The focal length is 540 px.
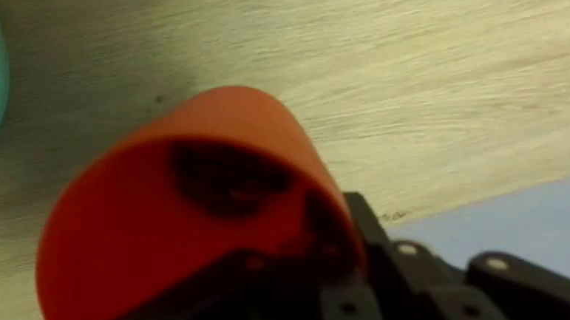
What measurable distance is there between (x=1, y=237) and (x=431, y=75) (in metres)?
0.325

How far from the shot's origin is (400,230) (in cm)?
52.4

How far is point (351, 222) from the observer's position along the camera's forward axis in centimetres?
13.3

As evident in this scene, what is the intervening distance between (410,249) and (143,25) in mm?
225

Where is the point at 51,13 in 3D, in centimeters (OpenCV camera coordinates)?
(-12.4, -7.8, 27.9)

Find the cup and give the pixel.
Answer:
(103, 243)

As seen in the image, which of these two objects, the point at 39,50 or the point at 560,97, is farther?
the point at 560,97

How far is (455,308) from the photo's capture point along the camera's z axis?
101mm

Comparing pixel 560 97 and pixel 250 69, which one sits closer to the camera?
pixel 250 69

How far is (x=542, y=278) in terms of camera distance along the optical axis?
0.121 meters

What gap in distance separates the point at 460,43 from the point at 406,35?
0.155 feet

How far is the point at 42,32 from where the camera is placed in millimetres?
283

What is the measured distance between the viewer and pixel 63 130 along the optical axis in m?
0.322

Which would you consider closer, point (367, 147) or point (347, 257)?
point (347, 257)

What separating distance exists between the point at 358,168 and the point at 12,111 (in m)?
0.261

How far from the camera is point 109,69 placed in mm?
310

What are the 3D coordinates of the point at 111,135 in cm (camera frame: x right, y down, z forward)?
(-11.1, -1.6, 33.7)

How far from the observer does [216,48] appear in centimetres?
32.8
